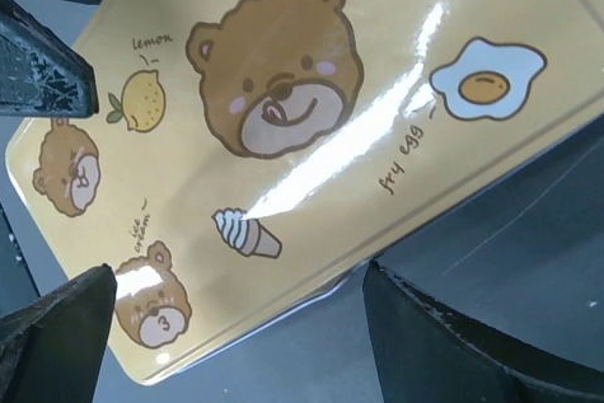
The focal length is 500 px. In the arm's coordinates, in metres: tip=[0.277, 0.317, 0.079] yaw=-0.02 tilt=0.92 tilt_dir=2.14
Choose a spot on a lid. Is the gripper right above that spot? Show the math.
Lid: pixel (315, 81)
Going straight down, the gripper lands at: (248, 274)
Gap right in the image ~ 0.022 m
Gap up in the image ~ 0.056 m
Image right, in the arm's axes = (cos(yaw), sin(yaw)) = (cos(-0.02), sin(-0.02)) = (1.000, -0.020)
Image up, in the arm's axes = (-sin(yaw), cos(yaw)) = (0.020, 1.000)
Move = gap right * image right + gap up * image up = 0.022 * (1.000, -0.020) + 0.056 * (0.020, 1.000) = (0.023, 0.056) m
New position = tip + move = (0.277, 0.317) + (0.023, 0.056) = (0.300, 0.373) m
Length of the move = sqrt(0.023**2 + 0.056**2) = 0.061 m
Lined up (within 0.02 m)? 0.061 >= 0.02, so no
